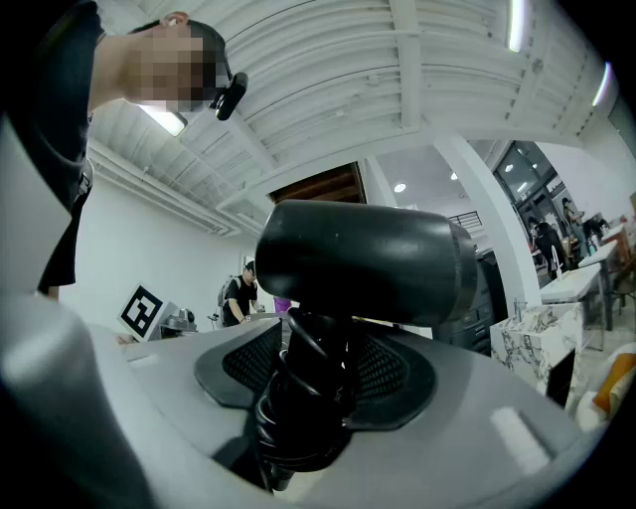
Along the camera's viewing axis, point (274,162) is 1711 millimetres out.
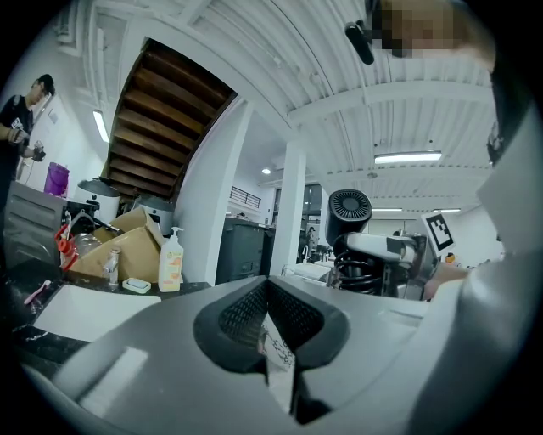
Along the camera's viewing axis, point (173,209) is 1413 millimetres out.
